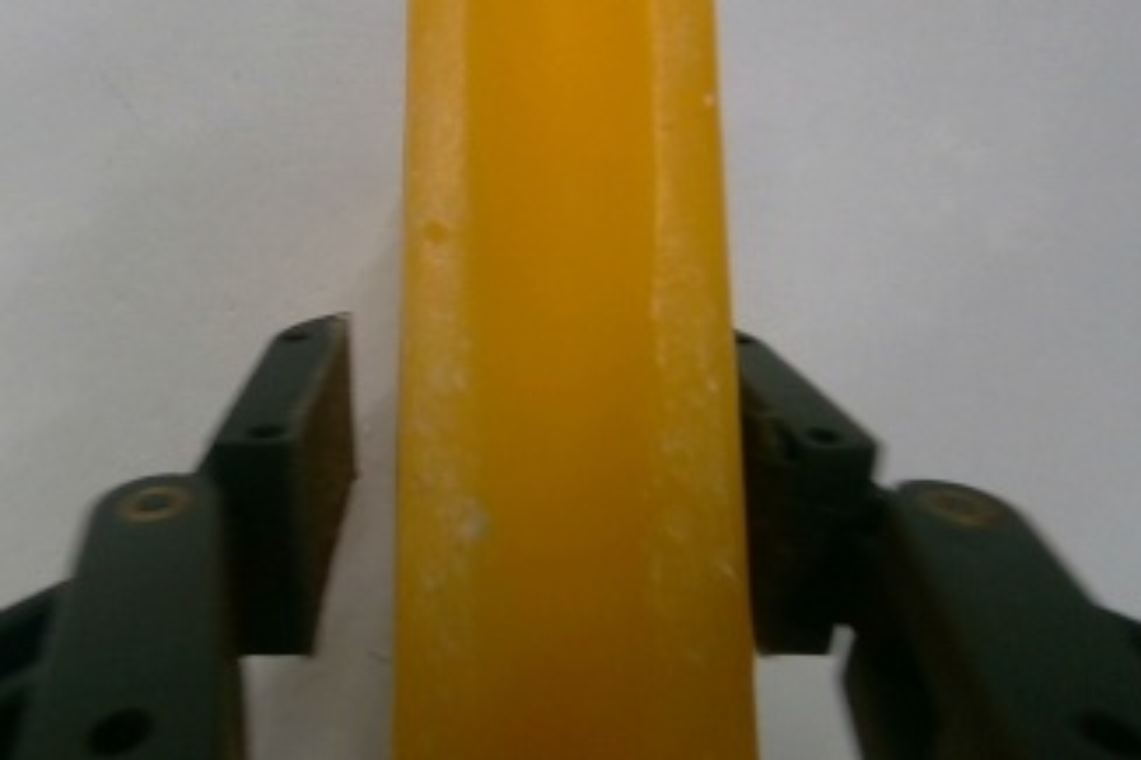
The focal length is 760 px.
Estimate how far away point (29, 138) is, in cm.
13.3
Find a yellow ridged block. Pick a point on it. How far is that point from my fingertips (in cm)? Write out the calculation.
Where the fingertips would meet: at (495, 363), depth ≈ 10.8 cm
Yellow ridged block: at (579, 702), depth ≈ 6.9 cm
Ahead = object depth − fingertip depth = 6.9 − 10.8 = -3.9 cm
Right of the fingertips ≈ 0.6 cm
Down from the fingertips ≈ 3.3 cm
Total distance = √(ahead² + right² + down²) = √((-3.9)² + 0.6² + 3.3²) = 5.1 cm
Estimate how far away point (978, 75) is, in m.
0.146
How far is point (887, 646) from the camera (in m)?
0.072
